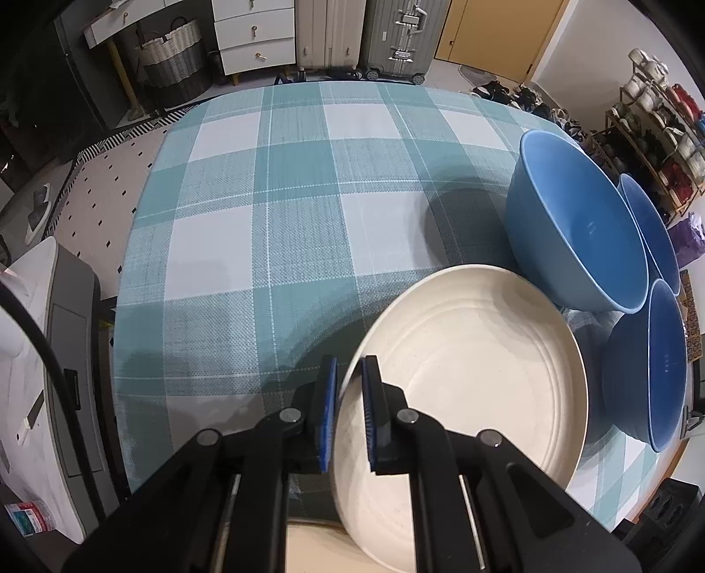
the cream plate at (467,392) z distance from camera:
16 cm
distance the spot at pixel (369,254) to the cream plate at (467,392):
12 cm
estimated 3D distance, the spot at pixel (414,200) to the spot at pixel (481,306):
11 cm
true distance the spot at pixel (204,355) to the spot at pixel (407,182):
21 cm
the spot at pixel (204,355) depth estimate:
16 cm
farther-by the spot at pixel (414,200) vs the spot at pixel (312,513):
9 cm
